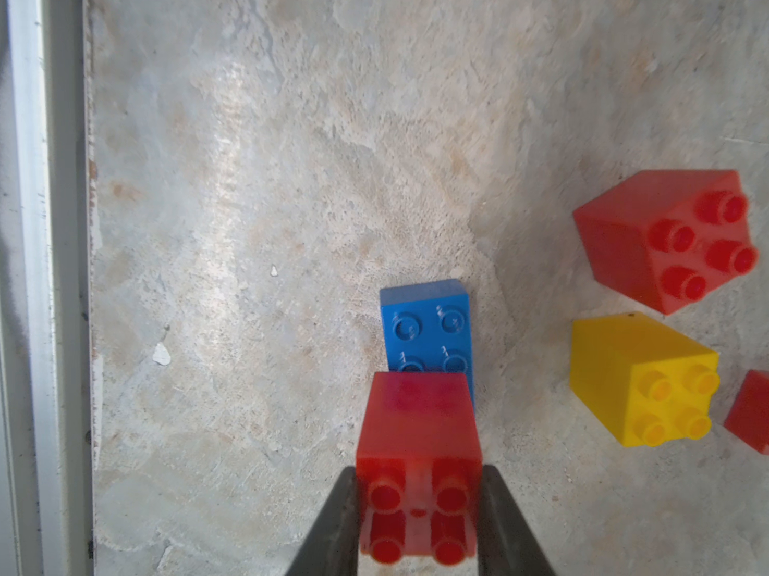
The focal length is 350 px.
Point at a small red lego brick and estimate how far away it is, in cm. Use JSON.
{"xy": [418, 439], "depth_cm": 9.2}
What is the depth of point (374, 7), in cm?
11.5
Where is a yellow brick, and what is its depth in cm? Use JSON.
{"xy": [642, 378], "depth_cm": 12.2}
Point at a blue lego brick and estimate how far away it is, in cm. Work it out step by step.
Pixel: (425, 323)
Edge pixels: (386, 348), (471, 341)
Size in pixels = √((471 − 386)² + (348 − 341)²) = 85 px
True size ≈ 3.1 cm
Distance = focal length × true size ÷ size in pixels = 350 × 3.1 ÷ 85 = 12.8 cm
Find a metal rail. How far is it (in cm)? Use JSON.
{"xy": [40, 221], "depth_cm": 12.0}
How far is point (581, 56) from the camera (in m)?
0.13
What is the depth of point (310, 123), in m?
0.12
